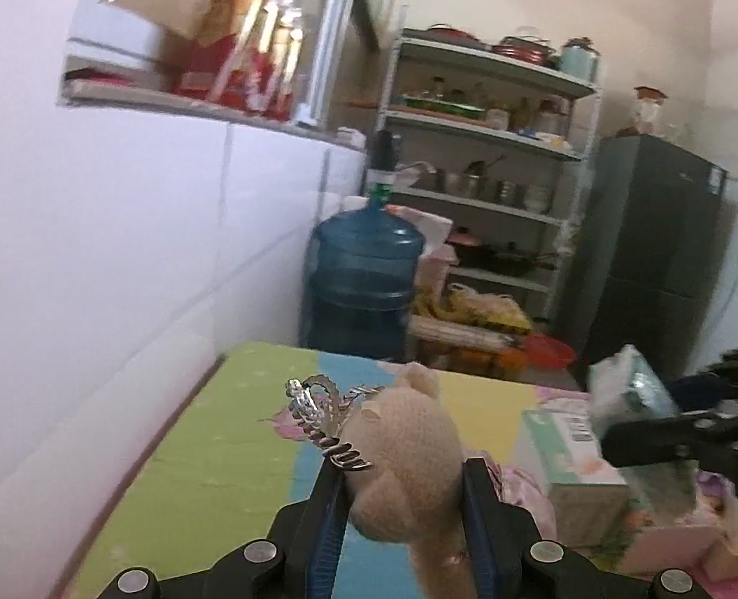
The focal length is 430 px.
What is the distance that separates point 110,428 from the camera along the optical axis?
0.866 ft

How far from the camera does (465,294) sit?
1.539 meters

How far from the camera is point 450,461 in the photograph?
0.106 meters

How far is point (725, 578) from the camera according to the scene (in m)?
0.193

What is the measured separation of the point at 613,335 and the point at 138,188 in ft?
6.872

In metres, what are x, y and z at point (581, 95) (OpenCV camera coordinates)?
(1.045, -1.090, 1.850)

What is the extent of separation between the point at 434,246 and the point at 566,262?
120.3cm

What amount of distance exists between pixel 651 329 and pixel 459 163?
1.315 meters

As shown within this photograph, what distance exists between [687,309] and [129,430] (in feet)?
7.742

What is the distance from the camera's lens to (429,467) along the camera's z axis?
10.2cm

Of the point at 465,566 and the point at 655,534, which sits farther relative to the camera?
the point at 655,534

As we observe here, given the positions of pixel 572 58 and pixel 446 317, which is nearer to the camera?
pixel 446 317

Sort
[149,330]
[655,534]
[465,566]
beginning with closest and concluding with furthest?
[465,566] < [655,534] < [149,330]

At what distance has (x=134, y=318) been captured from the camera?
29.8 centimetres

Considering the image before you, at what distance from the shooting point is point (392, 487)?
97 mm

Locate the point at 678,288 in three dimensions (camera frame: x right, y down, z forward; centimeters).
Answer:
(152.6, -10.8, 175.7)

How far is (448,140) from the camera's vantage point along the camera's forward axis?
7.023 ft

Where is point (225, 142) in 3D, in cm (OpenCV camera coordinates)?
(-15.2, -16.9, 41.9)

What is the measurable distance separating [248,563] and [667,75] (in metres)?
2.930

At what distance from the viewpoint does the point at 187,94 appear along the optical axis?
1.207 feet

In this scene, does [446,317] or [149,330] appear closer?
[149,330]

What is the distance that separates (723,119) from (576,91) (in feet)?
3.251

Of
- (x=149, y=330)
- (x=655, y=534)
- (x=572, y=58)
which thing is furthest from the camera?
(x=572, y=58)
